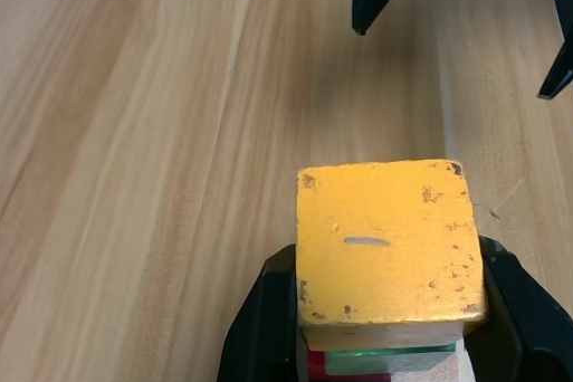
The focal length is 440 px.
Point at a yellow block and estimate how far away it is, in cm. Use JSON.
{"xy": [390, 266], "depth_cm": 10.3}
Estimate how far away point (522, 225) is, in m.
0.250
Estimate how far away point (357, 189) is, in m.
0.113
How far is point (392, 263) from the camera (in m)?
0.103
